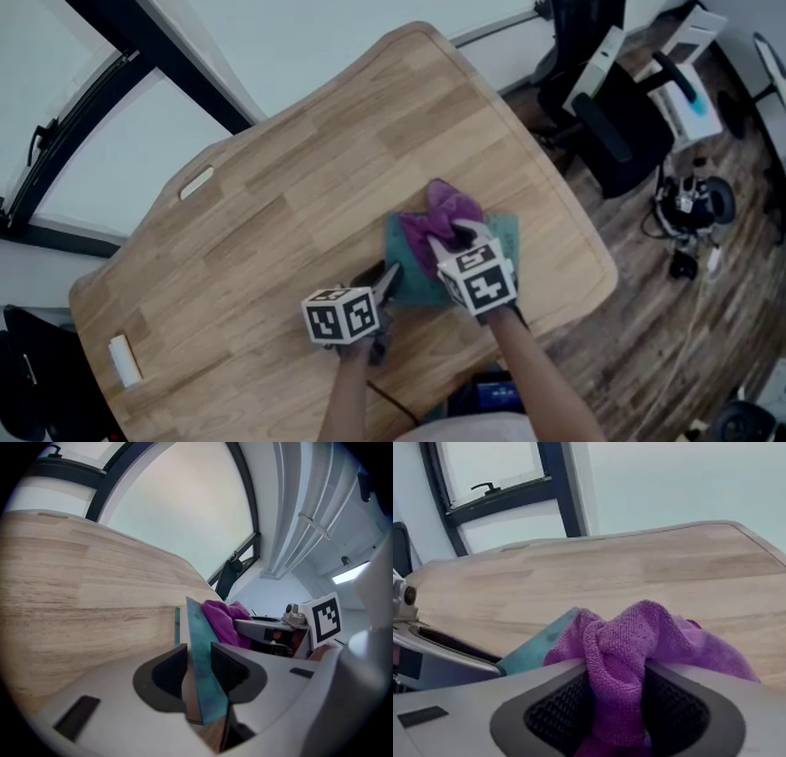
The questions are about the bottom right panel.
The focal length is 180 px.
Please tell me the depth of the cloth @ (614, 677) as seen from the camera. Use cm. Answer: 8.7 cm
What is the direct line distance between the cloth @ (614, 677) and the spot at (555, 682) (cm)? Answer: 2.9 cm
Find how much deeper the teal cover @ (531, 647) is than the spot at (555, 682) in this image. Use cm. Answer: 9.0 cm
